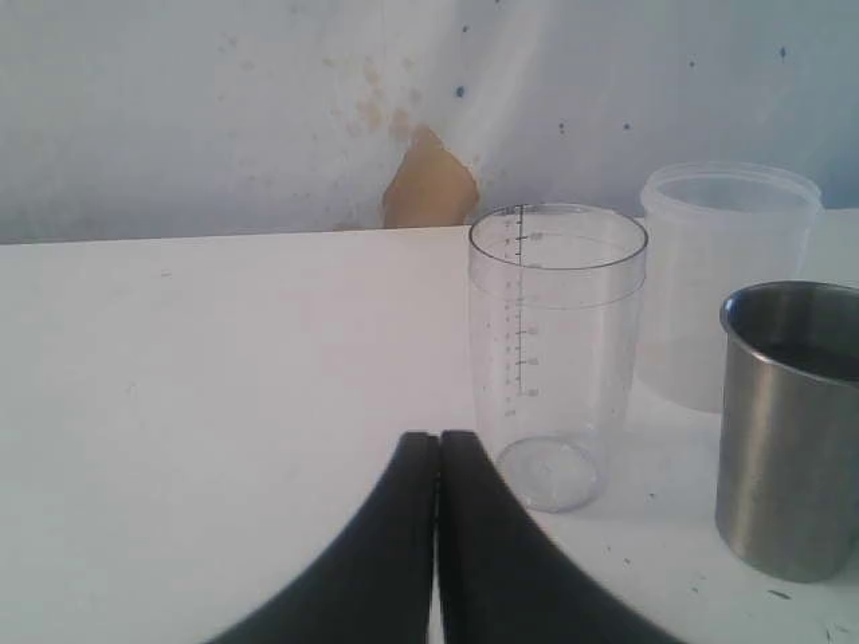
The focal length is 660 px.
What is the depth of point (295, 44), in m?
0.648
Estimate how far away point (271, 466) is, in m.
0.381
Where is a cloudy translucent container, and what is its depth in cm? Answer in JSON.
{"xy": [725, 275], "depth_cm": 37.2}
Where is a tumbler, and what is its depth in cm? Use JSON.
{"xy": [792, 427], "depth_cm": 27.0}
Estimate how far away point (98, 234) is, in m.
0.731
